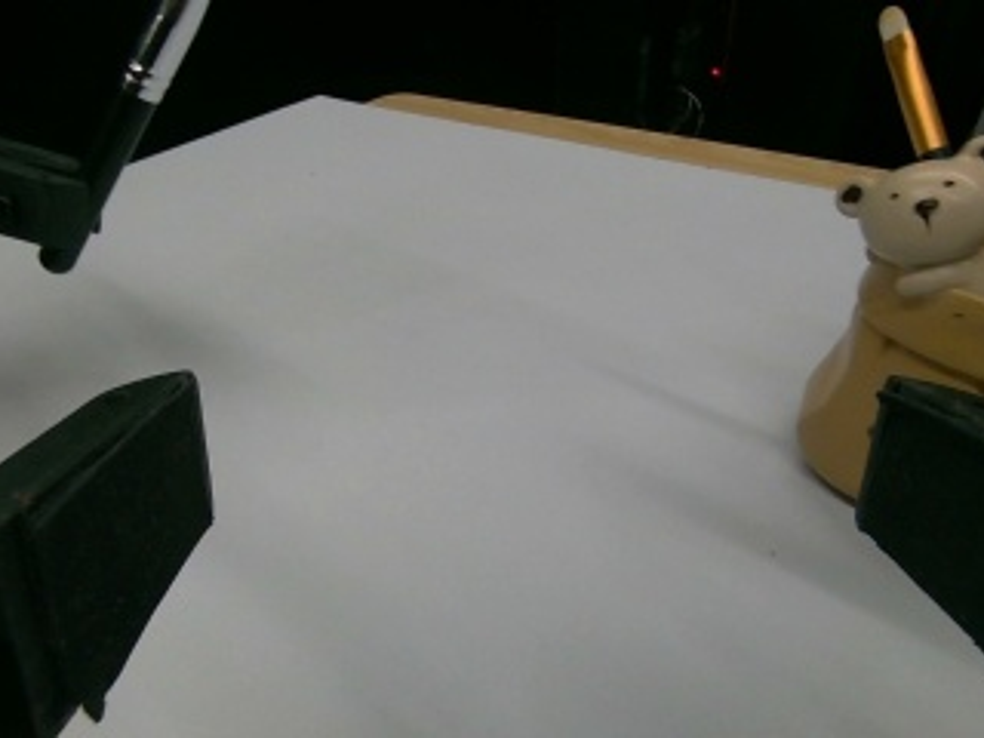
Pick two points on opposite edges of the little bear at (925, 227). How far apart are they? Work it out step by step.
Physical span ~ 3.1 cm
Opposite edges: (925, 161), (925, 296)
Span in pixels = 296 - 161 = 135 px
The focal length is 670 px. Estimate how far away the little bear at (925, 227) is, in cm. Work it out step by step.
Depth = focal length * physical span / span in pixels = 670 * 3.1 / 135 = 15.4 cm
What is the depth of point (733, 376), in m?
0.26
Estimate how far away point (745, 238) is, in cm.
34.5
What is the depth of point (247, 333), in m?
0.32
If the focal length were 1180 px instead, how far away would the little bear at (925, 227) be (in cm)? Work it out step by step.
Depth = focal length * physical span / span in pixels = 1180 * 3.1 / 135 = 27.1 cm
